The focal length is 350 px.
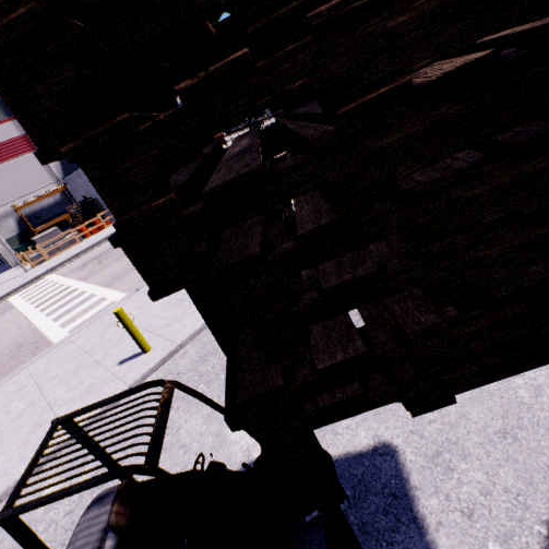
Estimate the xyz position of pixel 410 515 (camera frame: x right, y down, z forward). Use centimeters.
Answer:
(131, 233, 316)

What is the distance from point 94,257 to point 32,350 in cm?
1163

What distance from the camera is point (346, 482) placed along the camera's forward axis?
366 centimetres

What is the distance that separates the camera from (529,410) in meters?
3.62

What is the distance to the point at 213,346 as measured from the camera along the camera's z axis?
23.7 feet

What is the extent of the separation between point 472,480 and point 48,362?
10.4 metres

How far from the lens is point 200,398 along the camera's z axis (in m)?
2.85

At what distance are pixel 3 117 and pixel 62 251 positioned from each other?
14.4 m

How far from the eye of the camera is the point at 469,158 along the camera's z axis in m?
1.50

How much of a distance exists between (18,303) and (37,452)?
68.4 ft

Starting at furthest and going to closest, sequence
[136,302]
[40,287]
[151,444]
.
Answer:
1. [40,287]
2. [136,302]
3. [151,444]

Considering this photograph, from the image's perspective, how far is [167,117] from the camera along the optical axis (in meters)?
0.81

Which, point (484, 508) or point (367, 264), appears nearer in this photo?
point (367, 264)

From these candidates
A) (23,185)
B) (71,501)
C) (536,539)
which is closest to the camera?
(536,539)

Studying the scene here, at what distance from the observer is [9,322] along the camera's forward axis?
53.7 feet

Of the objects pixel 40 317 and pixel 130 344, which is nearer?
pixel 130 344

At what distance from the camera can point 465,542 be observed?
111 inches

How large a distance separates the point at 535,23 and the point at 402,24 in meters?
0.41

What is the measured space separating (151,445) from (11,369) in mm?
11839

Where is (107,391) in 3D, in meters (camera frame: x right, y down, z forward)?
(-3.45, 2.44, 7.00)

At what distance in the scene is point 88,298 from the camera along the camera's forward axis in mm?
14560

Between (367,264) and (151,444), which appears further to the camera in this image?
(151,444)

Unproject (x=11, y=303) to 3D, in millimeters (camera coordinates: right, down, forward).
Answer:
(-15099, 1809, 19916)
